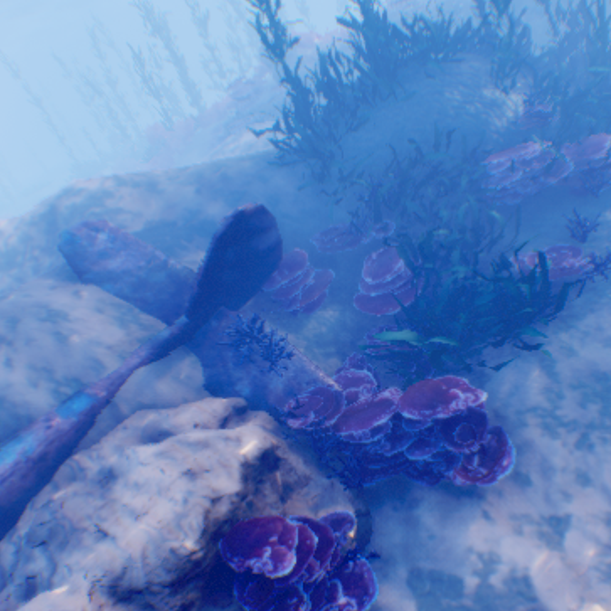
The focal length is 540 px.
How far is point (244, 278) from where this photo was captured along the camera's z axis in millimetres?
8522

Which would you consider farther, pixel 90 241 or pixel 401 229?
pixel 401 229

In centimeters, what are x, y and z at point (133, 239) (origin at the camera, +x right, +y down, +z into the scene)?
(-264, -98, 895)

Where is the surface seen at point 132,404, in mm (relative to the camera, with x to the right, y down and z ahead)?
(-2186, 1307, 7097)

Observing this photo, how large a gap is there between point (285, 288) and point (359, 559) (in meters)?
4.75

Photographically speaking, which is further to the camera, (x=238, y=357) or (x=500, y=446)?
(x=238, y=357)

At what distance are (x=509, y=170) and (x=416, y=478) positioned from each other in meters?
5.98

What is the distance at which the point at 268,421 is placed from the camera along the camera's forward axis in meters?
7.05

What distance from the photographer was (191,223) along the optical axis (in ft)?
35.7

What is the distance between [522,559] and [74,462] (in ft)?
17.5

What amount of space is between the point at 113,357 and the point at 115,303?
1078 mm

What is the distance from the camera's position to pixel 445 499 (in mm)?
6267

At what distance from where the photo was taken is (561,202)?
30.8 ft

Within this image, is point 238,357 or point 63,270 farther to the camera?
point 63,270

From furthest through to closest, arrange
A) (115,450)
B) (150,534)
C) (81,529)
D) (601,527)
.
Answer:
(115,450) → (601,527) → (81,529) → (150,534)

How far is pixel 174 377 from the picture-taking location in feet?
24.2

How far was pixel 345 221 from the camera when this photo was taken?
414 inches

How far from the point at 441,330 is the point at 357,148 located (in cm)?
477

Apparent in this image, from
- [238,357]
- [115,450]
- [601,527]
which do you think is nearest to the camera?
[601,527]

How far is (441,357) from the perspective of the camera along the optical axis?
7215 mm

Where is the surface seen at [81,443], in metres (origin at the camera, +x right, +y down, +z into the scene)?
(-2.71, 1.73, 6.81)

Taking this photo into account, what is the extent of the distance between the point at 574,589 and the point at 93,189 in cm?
1110

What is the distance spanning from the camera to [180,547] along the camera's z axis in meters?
4.68
